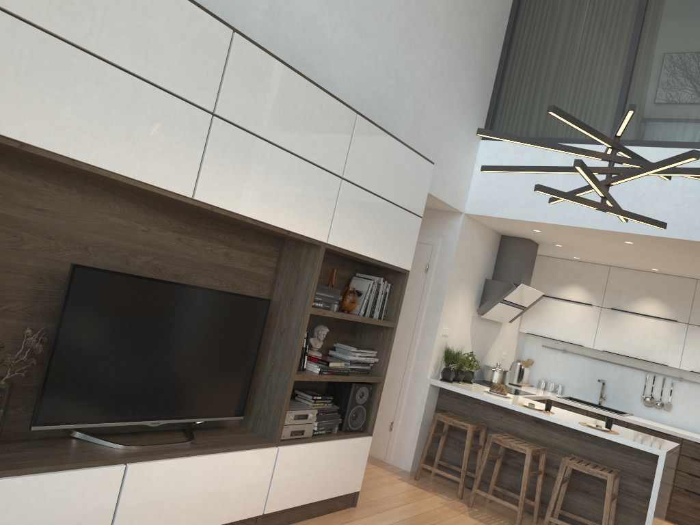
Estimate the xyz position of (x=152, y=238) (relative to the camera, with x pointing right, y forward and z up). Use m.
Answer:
(-0.95, 2.93, 0.12)

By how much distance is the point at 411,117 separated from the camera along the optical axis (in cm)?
463

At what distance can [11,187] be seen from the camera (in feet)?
7.80

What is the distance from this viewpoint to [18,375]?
8.25 ft

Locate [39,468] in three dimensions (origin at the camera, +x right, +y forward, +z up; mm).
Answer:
(-1189, 2319, -789)

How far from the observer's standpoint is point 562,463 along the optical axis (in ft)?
14.9

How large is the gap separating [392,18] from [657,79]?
229cm

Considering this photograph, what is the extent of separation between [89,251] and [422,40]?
3.02 metres

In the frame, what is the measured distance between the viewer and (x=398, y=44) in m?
4.34

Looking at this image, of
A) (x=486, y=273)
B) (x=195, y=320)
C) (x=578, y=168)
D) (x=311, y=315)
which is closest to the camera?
(x=578, y=168)

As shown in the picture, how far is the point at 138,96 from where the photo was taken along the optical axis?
7.84ft

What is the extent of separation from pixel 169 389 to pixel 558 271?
530 cm

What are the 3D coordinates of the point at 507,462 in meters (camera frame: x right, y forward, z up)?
(1.35, 5.20, -1.71)

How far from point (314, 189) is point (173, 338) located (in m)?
1.08

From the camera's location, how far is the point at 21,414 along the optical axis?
2.55 m

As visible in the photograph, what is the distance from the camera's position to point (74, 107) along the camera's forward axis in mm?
2193

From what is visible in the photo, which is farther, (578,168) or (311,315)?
(311,315)

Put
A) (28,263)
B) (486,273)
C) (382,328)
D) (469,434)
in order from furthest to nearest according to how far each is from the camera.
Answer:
(486,273)
(469,434)
(382,328)
(28,263)

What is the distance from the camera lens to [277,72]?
297cm

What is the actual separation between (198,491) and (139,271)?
111 cm

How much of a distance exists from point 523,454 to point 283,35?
3844 mm

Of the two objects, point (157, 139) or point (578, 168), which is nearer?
point (578, 168)

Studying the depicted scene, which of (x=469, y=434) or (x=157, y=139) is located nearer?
(x=157, y=139)
